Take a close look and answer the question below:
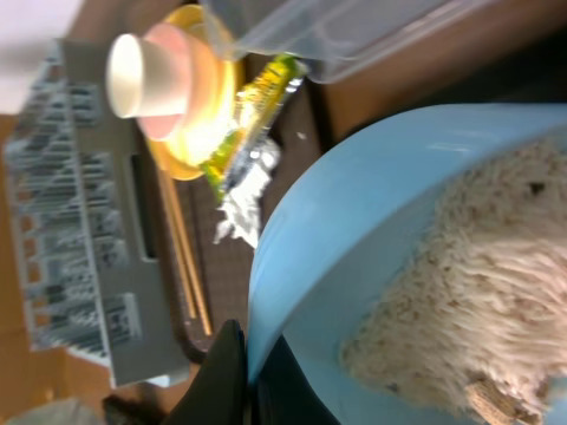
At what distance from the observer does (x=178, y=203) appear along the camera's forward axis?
18.62 inches

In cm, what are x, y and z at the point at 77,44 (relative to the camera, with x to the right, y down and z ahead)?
(-27.2, -22.3, 47.6)

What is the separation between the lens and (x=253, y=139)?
33.0cm

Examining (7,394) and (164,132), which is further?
(7,394)

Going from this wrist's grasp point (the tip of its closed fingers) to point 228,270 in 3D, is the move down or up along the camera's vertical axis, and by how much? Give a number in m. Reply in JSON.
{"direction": "down", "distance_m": 0.029}

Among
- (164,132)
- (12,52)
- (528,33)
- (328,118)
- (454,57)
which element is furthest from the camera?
(12,52)

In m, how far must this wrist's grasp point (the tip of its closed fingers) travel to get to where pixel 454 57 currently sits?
0.222

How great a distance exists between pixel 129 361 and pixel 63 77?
1.221ft

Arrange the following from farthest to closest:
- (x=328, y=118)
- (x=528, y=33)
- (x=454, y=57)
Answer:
1. (x=328, y=118)
2. (x=454, y=57)
3. (x=528, y=33)

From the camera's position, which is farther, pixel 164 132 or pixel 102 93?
pixel 102 93

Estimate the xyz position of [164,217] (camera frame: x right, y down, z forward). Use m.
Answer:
(-0.159, 0.007, 0.497)

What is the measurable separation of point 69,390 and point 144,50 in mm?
1026

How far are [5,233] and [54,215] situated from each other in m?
0.243

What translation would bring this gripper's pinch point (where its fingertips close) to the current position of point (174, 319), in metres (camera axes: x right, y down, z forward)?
(-0.135, 0.108, 0.402)

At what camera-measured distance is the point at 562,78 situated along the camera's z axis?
20.4cm

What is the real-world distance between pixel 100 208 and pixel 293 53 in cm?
33.4

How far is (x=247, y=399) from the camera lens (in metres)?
0.066

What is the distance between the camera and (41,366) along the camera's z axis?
3.156 ft

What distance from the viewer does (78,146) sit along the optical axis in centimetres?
45.8

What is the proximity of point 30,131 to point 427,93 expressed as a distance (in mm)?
797

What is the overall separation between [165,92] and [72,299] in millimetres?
632

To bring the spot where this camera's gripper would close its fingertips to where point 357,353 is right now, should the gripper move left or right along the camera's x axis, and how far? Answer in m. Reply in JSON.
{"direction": "right", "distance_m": 0.037}

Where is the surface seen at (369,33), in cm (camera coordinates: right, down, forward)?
(5.7, -12.0, 26.3)

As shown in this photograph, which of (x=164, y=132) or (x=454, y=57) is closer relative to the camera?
(x=454, y=57)

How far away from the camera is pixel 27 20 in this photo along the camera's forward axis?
2.201 feet

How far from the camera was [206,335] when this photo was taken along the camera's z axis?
1.521ft

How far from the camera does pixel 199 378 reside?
0.064 m
